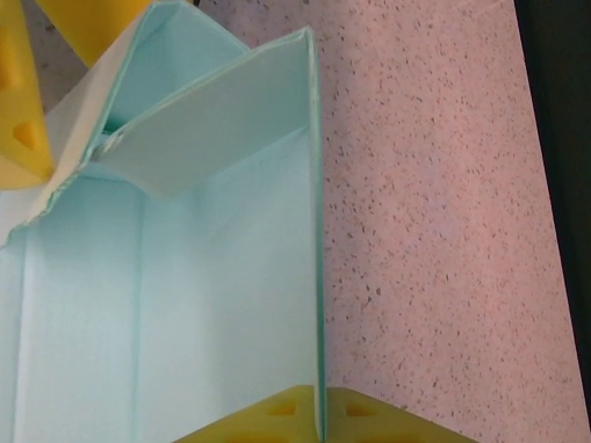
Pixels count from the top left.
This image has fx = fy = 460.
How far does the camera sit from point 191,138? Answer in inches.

Around 4.7 inches.

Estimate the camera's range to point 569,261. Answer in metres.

The camera is 0.434 metres from point 569,261.

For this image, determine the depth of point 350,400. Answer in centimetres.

About 8.2 centimetres from the camera.

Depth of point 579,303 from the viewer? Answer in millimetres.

It's 432 millimetres away.

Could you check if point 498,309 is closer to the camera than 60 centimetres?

Yes.

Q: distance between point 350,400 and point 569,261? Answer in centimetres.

The distance is about 43.9 centimetres.

